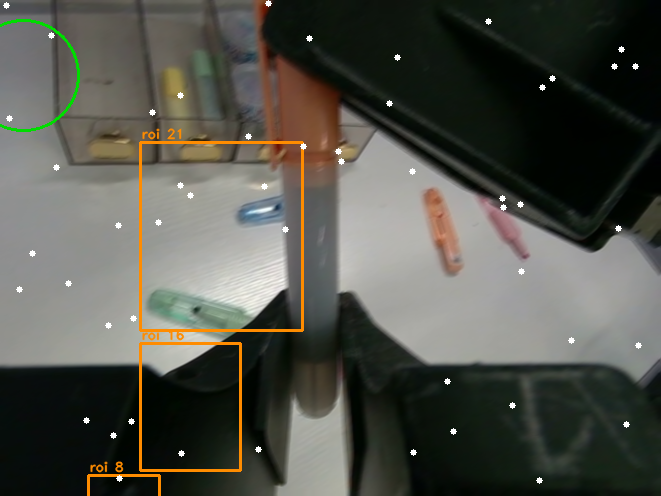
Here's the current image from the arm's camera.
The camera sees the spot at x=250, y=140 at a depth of 42.4 centimetres.
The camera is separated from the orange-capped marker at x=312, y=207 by 9.8 centimetres.
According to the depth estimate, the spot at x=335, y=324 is 10.6 centimetres from the camera.
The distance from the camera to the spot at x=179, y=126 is 37.8 centimetres.
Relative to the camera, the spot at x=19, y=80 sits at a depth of 40.4 centimetres.
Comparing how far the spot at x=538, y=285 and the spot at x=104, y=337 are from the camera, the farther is the spot at x=538, y=285.
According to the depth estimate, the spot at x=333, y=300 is 11.1 centimetres from the camera.
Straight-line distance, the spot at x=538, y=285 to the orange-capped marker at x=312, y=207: 52.5 centimetres.
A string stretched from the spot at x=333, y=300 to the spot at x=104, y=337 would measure 29.6 centimetres.
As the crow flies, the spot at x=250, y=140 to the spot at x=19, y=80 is 23.8 centimetres.
